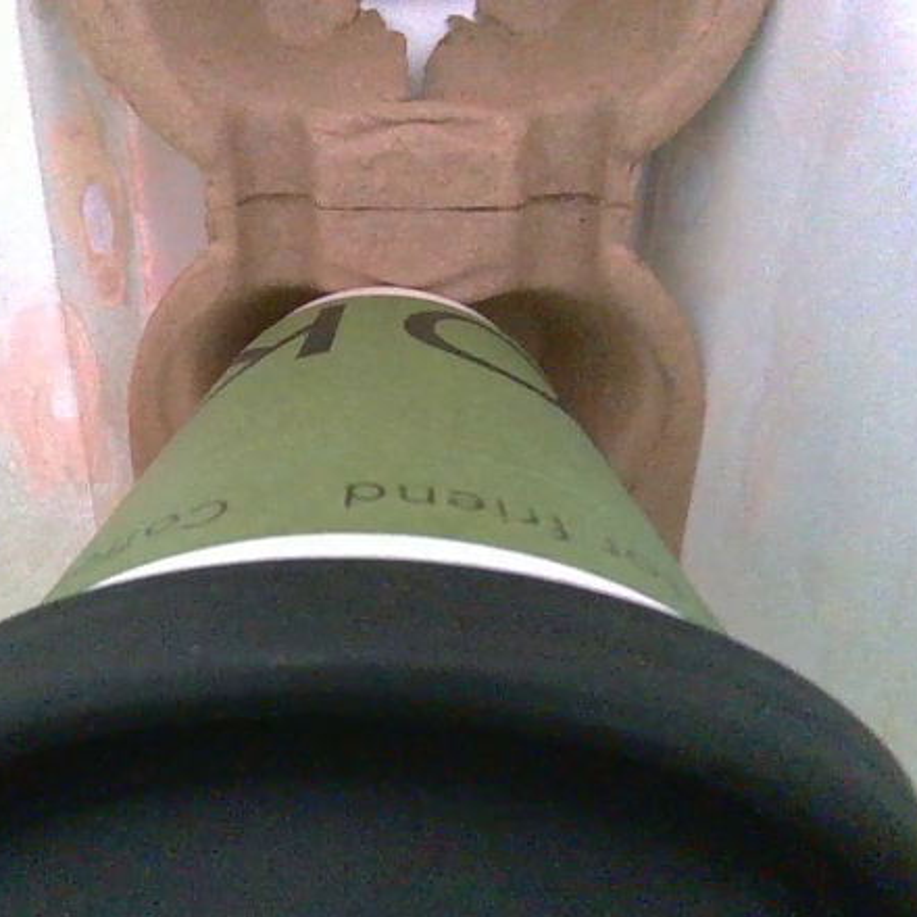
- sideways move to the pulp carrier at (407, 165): Right by 9 millimeters
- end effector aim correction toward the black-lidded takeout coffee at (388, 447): Right by 3 millimeters, then up by 43 millimeters
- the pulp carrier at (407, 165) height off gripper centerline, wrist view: Up by 63 millimeters
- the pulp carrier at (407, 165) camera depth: 150 millimeters
